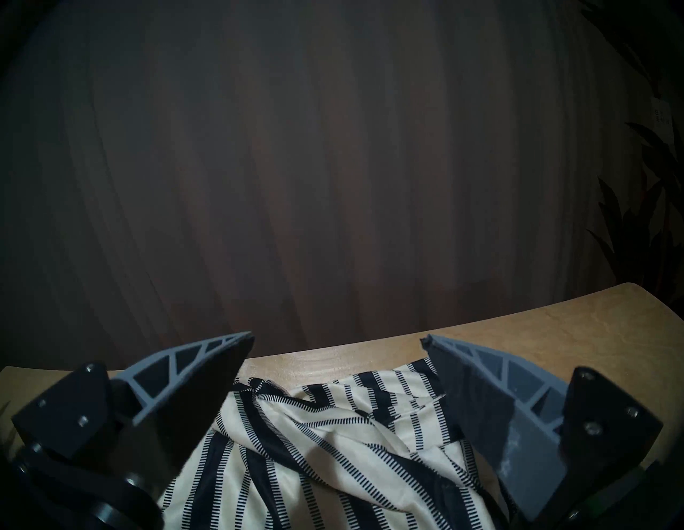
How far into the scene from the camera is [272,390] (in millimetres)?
233

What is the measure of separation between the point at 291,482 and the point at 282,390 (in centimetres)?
9.4

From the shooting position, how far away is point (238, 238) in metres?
0.78

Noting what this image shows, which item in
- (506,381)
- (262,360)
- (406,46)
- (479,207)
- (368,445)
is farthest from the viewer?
(479,207)

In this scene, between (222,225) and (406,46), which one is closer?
(406,46)

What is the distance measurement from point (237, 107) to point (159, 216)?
1.342 ft

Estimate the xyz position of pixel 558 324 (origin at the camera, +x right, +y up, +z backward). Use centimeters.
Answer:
(24.6, -6.9, -25.5)

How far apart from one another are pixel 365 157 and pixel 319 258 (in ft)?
1.06

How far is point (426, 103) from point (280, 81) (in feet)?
1.23

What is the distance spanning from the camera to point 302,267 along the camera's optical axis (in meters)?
0.82

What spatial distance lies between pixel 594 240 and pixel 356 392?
1053mm

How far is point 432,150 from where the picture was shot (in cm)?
67.3

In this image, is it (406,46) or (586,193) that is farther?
(586,193)

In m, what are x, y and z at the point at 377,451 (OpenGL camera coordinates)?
(0.025, -0.117, -0.150)

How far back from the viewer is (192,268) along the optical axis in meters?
0.82

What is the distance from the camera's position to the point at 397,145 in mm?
669

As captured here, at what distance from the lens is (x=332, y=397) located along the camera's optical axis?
0.747ft

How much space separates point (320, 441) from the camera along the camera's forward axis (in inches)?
6.62

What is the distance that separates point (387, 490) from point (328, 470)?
38mm

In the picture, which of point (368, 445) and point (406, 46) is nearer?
point (368, 445)

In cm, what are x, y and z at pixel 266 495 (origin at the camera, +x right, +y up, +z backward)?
(-4.4, -14.4, -13.8)

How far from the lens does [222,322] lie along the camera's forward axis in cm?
90.5

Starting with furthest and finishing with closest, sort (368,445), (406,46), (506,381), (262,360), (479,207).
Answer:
(479,207), (406,46), (262,360), (368,445), (506,381)
